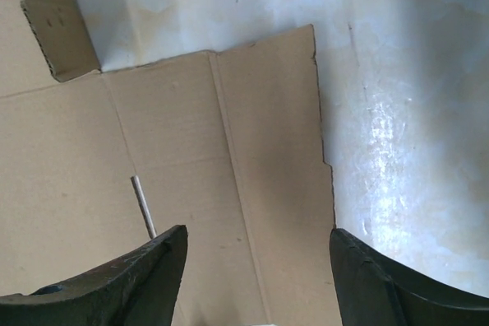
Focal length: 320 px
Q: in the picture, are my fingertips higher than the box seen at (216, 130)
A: No.
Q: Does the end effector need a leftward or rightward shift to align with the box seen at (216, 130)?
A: Left.
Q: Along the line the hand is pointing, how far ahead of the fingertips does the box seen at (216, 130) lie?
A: Roughly 66 mm.
